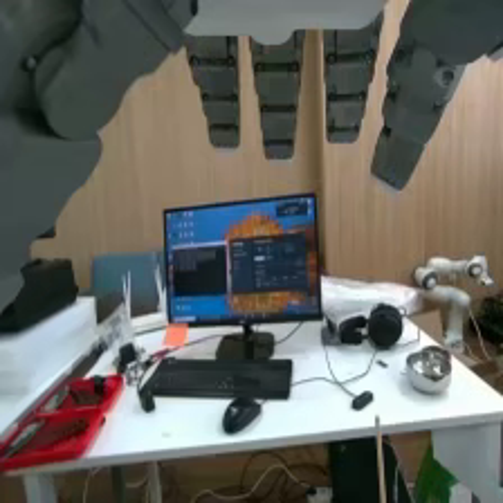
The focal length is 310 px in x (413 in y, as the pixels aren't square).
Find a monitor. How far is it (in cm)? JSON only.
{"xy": [248, 263], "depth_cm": 106.0}
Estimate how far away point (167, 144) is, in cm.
267.6
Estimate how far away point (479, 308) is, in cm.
272.2
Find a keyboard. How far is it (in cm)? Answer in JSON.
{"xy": [270, 380], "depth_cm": 88.1}
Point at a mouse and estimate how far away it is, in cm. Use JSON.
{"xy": [241, 412], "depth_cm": 74.5}
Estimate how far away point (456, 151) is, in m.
2.564
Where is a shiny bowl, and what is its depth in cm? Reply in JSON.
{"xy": [427, 369], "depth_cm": 80.0}
